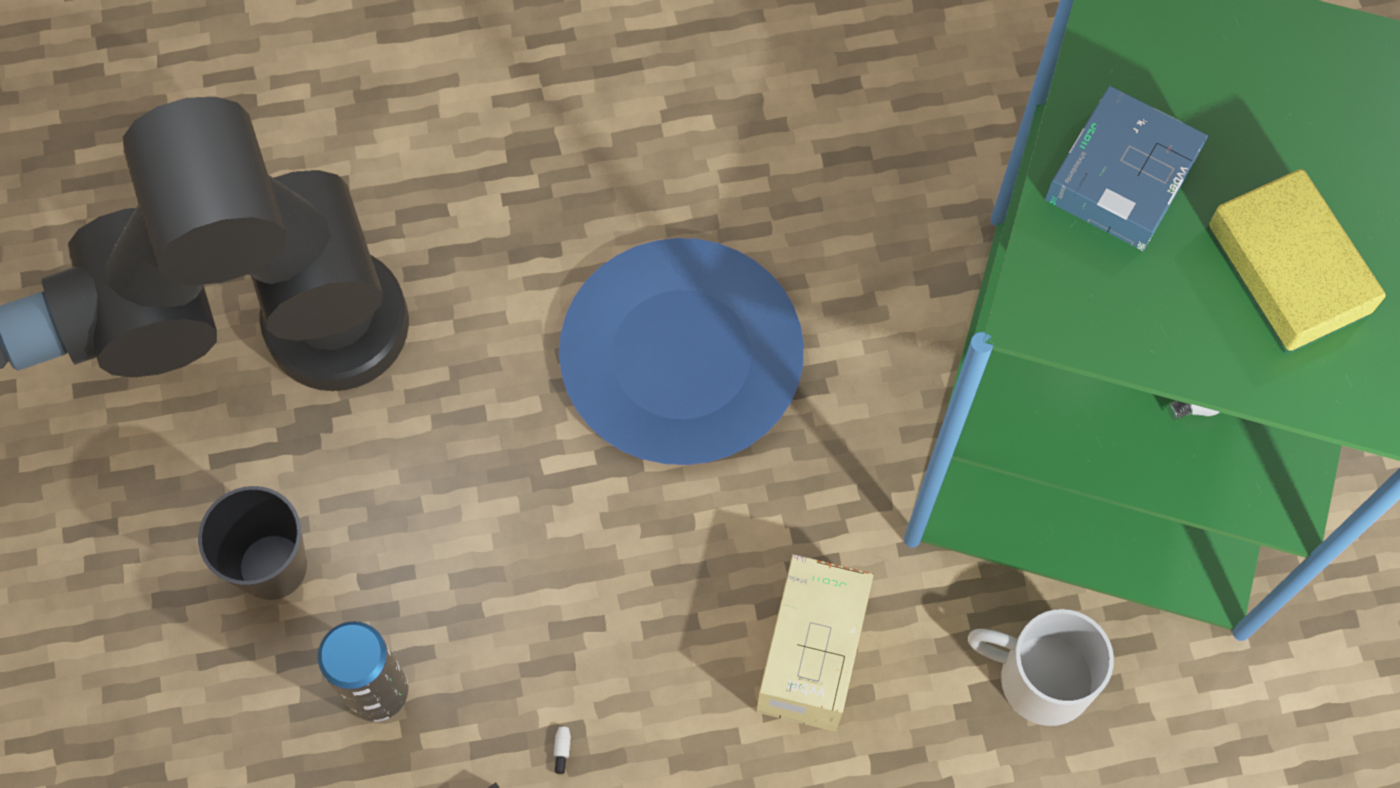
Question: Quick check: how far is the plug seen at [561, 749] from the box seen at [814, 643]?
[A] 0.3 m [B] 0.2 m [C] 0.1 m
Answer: B

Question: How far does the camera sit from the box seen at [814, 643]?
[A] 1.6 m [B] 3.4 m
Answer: A

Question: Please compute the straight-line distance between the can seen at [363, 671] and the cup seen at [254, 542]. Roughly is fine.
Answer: 0.2 m

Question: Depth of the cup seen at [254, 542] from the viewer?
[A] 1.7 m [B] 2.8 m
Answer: A

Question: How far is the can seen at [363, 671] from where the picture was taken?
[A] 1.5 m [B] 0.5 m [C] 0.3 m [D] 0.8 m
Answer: A

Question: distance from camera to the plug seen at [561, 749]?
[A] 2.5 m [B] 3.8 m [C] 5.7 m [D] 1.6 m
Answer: D

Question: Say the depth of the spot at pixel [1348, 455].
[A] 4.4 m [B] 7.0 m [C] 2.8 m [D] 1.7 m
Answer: D

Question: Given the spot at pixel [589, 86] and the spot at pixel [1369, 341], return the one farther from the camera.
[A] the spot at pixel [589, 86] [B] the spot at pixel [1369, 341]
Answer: A

